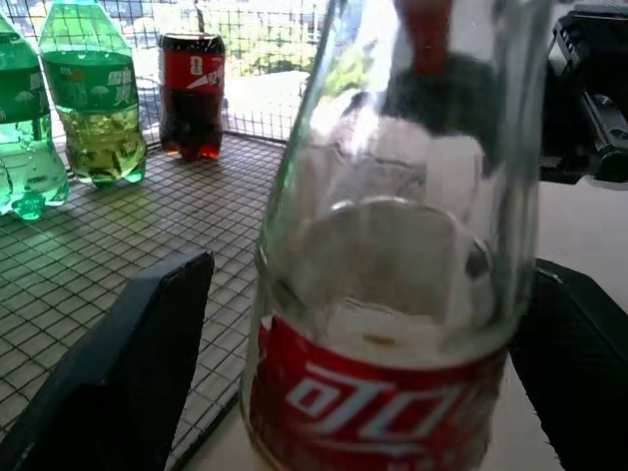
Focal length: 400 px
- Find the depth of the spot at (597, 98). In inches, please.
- Roughly 5.2in.
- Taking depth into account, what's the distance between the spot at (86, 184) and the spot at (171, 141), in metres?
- Roughly 0.091m.
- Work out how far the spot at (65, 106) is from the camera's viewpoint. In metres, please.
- Roughly 0.282m.
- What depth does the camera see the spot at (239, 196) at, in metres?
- Roughly 0.333m.
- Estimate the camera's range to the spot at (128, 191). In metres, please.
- Roughly 0.326m.
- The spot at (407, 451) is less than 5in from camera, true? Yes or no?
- Yes.
